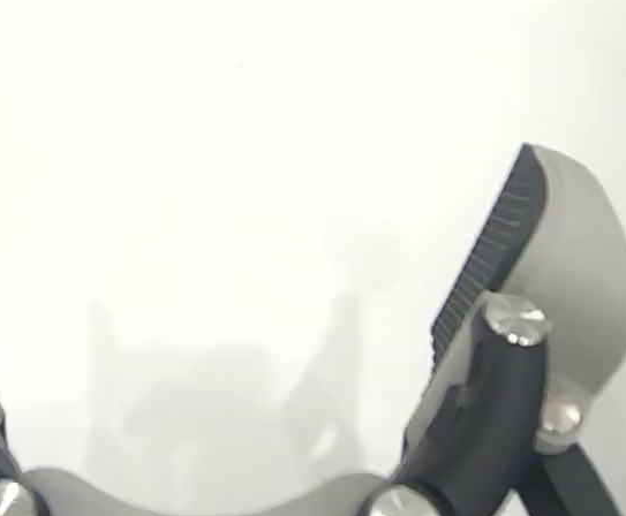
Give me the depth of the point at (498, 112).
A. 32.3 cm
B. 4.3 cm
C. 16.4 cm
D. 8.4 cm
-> A
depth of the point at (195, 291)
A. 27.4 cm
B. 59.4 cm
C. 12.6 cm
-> A
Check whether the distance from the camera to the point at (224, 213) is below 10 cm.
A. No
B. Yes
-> A
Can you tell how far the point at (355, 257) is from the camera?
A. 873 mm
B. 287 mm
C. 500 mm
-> B
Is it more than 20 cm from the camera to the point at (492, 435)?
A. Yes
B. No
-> B
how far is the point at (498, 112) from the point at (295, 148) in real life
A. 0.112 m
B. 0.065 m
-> A
